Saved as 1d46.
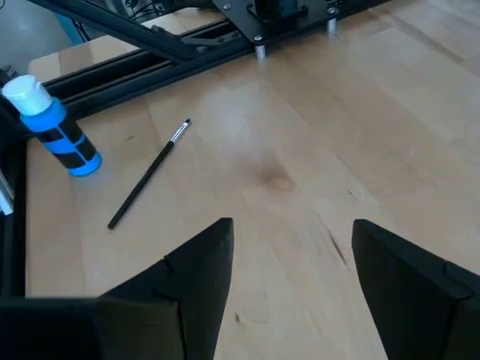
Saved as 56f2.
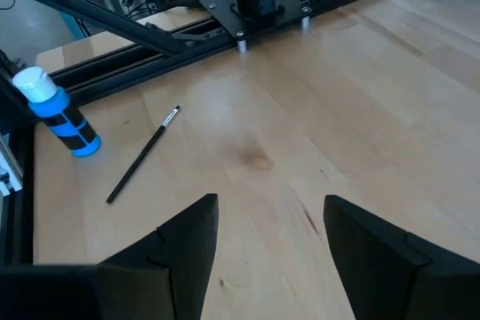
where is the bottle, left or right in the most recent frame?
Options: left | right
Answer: left
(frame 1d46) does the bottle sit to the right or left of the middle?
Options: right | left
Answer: left
